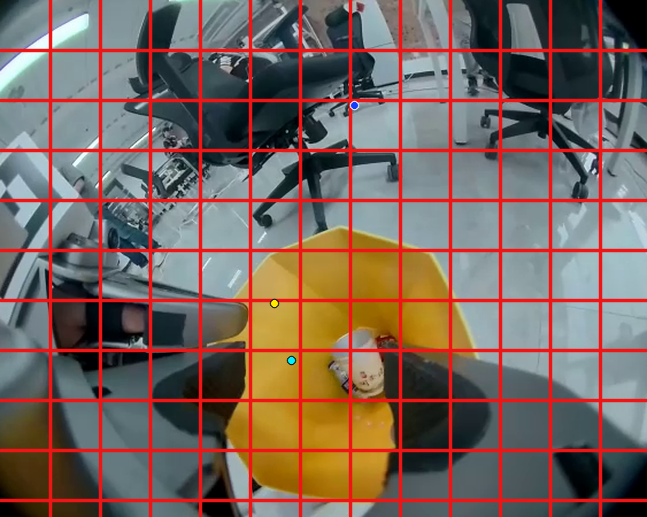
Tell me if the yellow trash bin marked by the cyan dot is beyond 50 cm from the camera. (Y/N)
N.
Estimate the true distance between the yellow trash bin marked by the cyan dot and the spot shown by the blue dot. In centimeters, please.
235.9 cm.
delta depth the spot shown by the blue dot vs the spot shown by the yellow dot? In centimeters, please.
136.9 cm.
